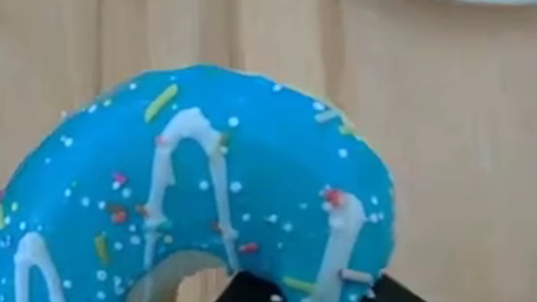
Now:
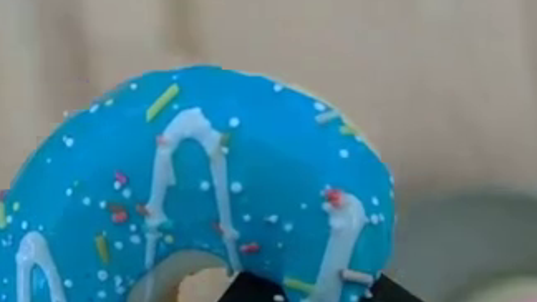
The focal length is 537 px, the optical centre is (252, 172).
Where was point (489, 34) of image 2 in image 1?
out of view
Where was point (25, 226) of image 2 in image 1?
moved
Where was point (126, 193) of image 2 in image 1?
moved
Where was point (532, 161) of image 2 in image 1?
out of view
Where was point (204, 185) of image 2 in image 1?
moved
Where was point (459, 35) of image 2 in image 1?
out of view
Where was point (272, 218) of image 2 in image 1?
moved
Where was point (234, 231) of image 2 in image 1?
moved
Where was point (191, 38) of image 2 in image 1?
hidden
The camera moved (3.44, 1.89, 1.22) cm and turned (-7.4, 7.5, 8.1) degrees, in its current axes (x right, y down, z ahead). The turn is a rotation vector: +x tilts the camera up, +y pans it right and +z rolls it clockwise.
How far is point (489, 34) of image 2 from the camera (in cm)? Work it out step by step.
Same point in image 1: out of view, so can't triangulate
Depth ≈ 23.1 cm
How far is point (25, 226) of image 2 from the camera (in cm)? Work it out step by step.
Same point in image 1: it moved, so can't triangulate
Depth ≈ 9.2 cm
